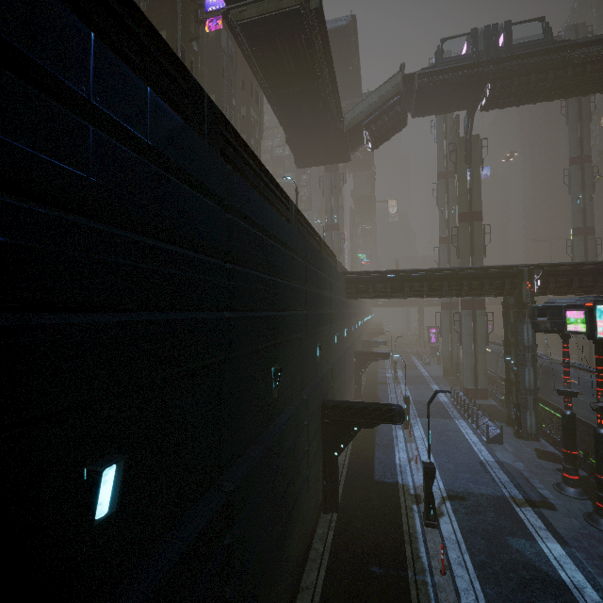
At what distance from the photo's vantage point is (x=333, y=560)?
11055 mm

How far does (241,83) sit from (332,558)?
38.9 m

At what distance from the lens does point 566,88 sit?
25812mm

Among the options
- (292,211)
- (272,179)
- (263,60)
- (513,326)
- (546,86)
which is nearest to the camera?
(272,179)

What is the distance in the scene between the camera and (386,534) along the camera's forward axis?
1228 cm

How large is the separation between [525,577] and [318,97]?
2983 centimetres

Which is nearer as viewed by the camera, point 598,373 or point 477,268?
point 598,373

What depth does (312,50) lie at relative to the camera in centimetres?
1973

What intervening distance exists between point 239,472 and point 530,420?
23.4m

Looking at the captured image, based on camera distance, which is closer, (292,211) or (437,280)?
(292,211)

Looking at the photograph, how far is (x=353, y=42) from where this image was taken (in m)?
36.6

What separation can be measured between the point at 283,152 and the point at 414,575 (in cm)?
7117

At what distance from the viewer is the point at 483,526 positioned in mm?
12703

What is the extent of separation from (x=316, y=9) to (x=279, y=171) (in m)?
55.8

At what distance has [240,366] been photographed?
6.41 m

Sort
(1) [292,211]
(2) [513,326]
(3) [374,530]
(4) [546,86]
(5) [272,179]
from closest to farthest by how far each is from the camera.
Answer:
(5) [272,179] < (1) [292,211] < (3) [374,530] < (2) [513,326] < (4) [546,86]

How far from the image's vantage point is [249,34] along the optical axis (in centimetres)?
1855

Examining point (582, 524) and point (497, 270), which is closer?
point (582, 524)

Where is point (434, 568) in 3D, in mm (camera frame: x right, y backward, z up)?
(4695, -10617, -9406)

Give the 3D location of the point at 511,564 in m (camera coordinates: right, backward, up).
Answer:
(7.49, -10.77, -9.40)

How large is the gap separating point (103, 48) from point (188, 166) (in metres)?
1.52

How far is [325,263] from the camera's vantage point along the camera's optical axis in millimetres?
15625

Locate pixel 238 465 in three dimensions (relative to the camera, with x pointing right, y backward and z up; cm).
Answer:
(-130, -624, -340)
